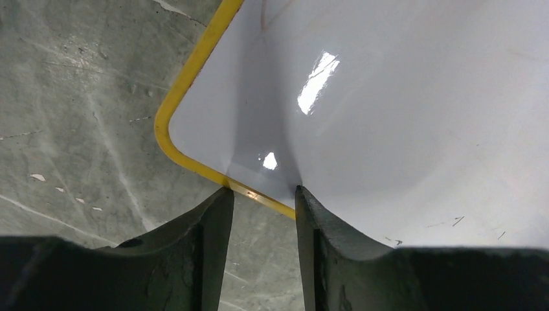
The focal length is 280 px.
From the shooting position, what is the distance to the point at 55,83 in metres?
0.109

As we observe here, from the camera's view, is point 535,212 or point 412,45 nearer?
point 412,45

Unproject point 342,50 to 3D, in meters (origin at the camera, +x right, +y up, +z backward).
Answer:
(0.028, 0.043, -0.112)

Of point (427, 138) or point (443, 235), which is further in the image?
point (443, 235)

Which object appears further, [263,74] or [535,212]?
[535,212]

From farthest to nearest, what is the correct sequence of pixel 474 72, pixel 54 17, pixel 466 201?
pixel 466 201 > pixel 474 72 > pixel 54 17

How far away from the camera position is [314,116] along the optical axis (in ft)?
0.419

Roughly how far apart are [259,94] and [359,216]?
10.1 cm

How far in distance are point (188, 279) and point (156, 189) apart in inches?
3.11

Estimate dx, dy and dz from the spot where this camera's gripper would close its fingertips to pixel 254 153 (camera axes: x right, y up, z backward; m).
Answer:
(-0.003, 0.019, 0.013)

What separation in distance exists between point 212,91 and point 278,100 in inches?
1.10

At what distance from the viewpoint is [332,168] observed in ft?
0.481

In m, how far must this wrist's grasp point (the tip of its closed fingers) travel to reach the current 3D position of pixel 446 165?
0.103

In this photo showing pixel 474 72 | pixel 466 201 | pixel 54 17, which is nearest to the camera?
pixel 54 17

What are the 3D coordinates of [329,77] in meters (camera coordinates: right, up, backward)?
(0.023, 0.034, -0.117)

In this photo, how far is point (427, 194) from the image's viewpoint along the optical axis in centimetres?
16.6

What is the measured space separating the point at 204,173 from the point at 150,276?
0.282ft

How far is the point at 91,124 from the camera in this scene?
0.120m

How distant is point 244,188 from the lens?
0.147m

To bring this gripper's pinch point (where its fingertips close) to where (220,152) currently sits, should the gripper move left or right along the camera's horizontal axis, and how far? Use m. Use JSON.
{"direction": "left", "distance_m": 0.019}

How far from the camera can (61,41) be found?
10.0cm

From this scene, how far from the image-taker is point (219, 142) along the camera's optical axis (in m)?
0.130

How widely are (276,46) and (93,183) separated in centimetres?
11.0

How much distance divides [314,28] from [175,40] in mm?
53

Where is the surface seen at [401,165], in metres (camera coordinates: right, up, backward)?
(0.069, -0.004, -0.150)

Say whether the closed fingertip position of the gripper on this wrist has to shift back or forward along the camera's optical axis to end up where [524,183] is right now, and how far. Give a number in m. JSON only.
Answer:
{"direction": "forward", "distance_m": 0.020}

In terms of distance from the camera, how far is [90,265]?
0.041 meters
